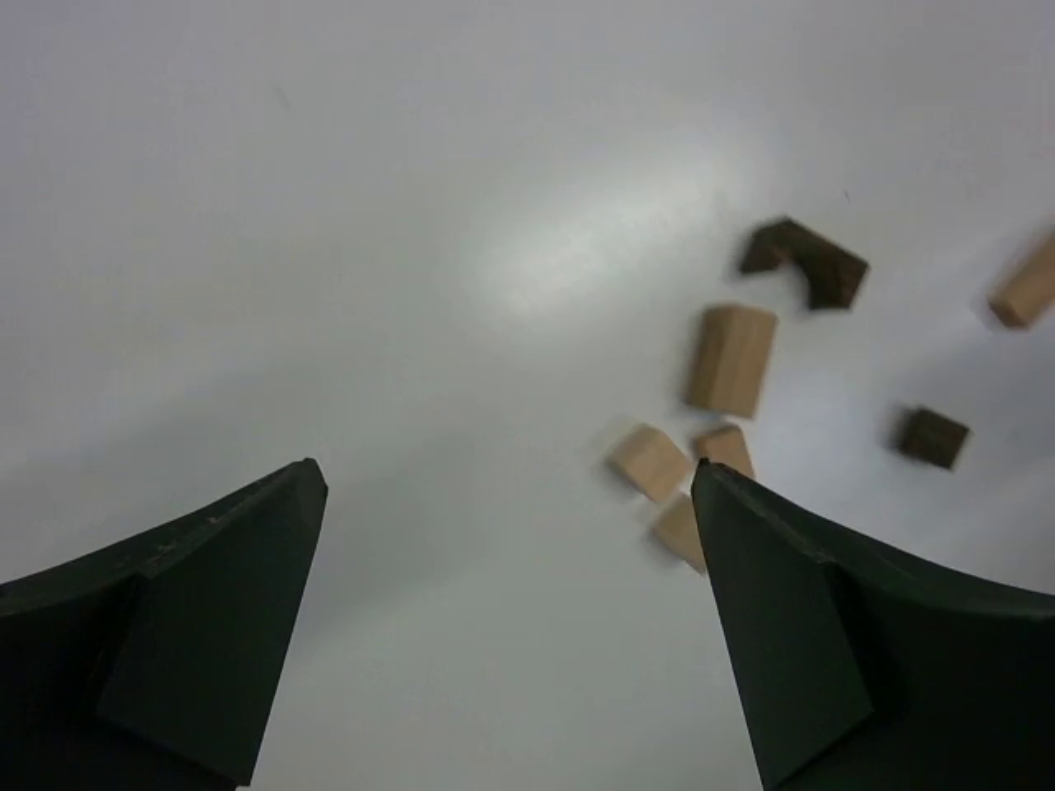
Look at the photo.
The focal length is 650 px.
If someone at the camera is told to take the rightmost of the two, which do they pick, the light tan block at <737, 330> or the dark brown cube at <932, 437>? the dark brown cube
From the middle of the image, which direction, right or left, should a sideways sweep go so that it meets the light tan block at <737, 330> on its way to the border? right
If this photo were placed immediately to the left of another photo, would the dark brown cube at <932, 437> be closer to the join than to this photo's outer edge? yes
